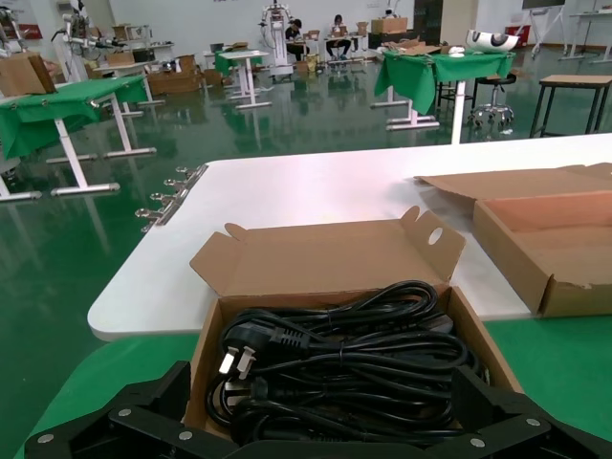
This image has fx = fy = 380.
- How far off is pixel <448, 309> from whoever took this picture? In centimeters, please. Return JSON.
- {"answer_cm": 38}
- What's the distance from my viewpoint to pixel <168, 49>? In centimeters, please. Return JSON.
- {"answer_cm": 579}
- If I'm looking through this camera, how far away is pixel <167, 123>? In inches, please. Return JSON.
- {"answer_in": 180}
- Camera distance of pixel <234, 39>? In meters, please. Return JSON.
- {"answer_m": 5.93}
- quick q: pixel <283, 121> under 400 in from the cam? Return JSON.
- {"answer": true}
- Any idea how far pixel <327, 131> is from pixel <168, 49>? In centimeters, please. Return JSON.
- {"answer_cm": 365}
